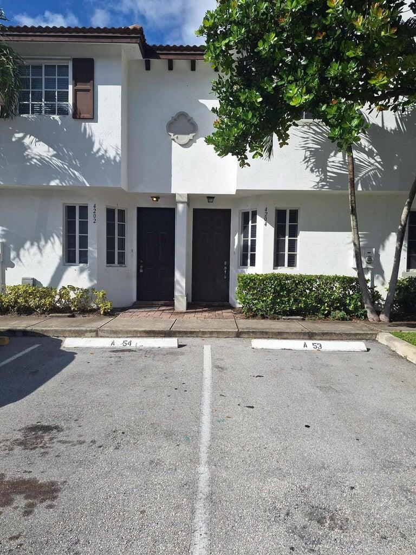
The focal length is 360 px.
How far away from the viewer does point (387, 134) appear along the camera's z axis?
27.0 ft

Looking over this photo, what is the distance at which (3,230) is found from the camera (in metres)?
9.10

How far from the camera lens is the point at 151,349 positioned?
6211 mm

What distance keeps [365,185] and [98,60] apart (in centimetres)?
691

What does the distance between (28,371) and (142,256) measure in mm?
5409

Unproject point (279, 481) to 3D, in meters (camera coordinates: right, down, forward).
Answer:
(0.54, 1.53, 2.66)

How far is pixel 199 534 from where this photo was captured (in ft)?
7.02

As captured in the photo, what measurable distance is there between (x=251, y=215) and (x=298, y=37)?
4.54 meters

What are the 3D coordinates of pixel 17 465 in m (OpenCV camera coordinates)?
(-1.52, 1.50, 2.83)

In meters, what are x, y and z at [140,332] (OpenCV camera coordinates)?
(-1.33, 1.07, 6.94)

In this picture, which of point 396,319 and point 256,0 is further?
point 396,319

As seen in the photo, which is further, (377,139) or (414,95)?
(377,139)

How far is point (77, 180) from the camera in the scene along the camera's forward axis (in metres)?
8.45

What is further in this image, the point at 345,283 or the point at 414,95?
the point at 345,283

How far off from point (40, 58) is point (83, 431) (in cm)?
869

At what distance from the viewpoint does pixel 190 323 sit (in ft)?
24.9

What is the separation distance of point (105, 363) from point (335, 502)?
3.83m

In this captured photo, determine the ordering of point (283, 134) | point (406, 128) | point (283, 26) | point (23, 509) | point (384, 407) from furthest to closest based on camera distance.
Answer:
point (406, 128)
point (283, 134)
point (283, 26)
point (384, 407)
point (23, 509)

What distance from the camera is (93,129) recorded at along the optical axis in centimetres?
838

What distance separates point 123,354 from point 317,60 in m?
5.46

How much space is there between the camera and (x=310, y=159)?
8.35 m

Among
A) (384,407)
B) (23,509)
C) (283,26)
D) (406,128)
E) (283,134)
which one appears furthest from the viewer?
(406,128)

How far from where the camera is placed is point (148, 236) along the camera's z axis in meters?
10.0
